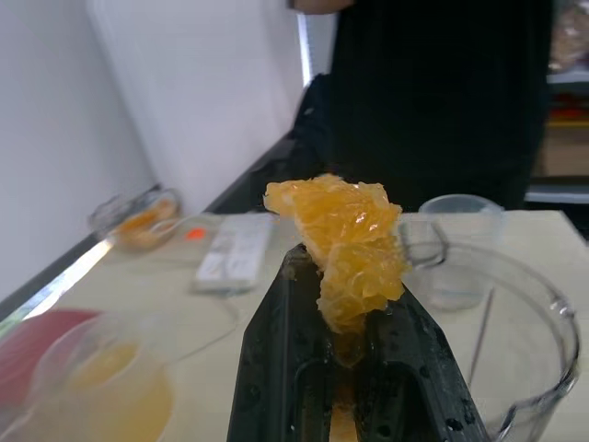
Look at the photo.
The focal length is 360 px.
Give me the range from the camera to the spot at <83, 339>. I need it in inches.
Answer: Roughly 13.5 inches from the viewpoint.
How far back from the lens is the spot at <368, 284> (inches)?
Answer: Somewhere near 2.5 inches.
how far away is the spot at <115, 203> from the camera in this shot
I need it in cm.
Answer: Maybe 65.8 centimetres.
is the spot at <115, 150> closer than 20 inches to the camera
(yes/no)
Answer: no
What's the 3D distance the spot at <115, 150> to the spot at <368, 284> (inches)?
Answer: My estimate is 35.5 inches.
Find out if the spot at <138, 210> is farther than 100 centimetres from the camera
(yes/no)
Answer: no
